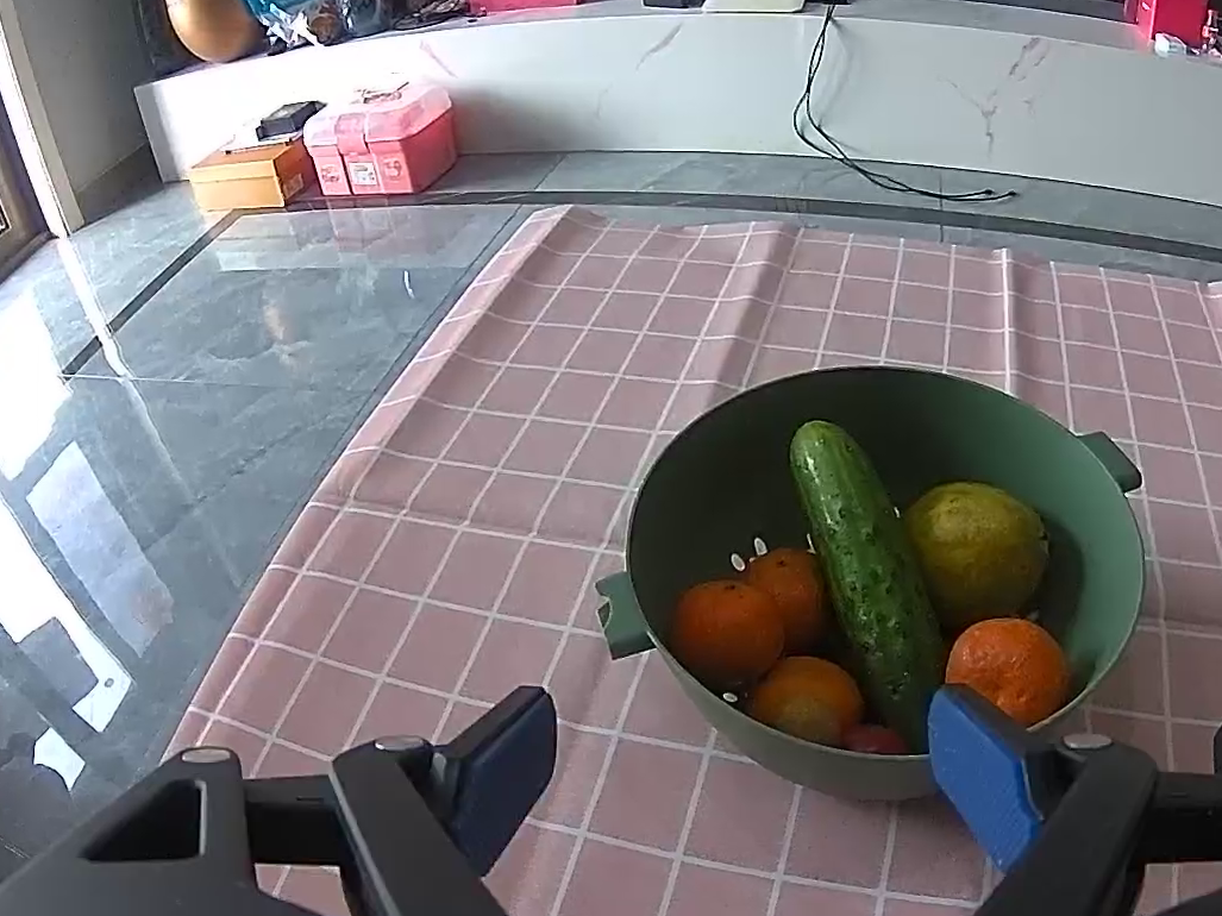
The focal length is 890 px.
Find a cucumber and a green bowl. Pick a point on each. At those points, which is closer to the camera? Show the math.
Cucumber: at (866, 558), depth ≈ 34.3 cm
Green bowl: at (714, 499), depth ≈ 39.0 cm
Comparison: 34.3 < 39.0
Closer to the camera: cucumber
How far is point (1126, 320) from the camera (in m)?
0.569
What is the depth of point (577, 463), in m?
0.480
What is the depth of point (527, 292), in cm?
61.2
